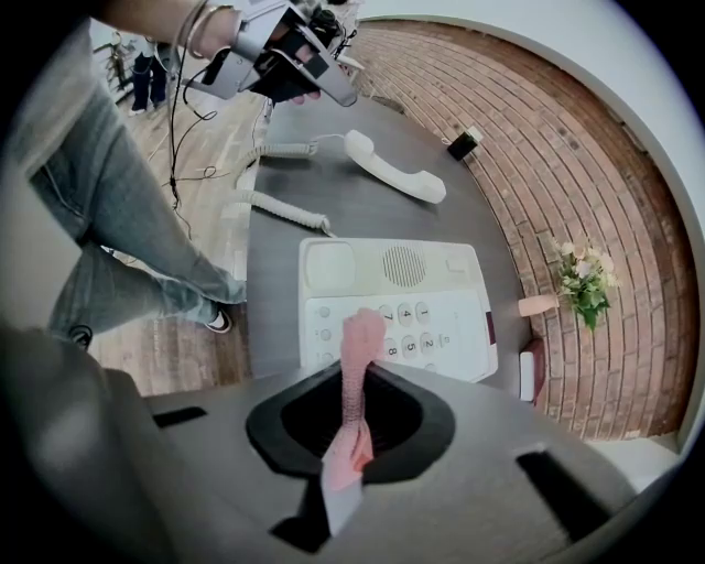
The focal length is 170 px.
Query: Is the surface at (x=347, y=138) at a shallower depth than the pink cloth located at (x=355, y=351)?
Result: no
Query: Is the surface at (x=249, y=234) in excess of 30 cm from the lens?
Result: no
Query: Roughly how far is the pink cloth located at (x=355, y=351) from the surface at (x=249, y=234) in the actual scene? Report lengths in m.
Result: Going straight from the pink cloth located at (x=355, y=351) to the surface at (x=249, y=234) covers 0.145 m.
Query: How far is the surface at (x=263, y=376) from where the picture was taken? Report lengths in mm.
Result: The estimated depth of the surface at (x=263, y=376) from the camera is 116 mm.
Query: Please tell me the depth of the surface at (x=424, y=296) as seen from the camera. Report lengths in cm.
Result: The surface at (x=424, y=296) is at a depth of 15.1 cm.
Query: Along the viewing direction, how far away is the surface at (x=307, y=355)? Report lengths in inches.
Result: In this image, the depth of the surface at (x=307, y=355) is roughly 4.6 in.
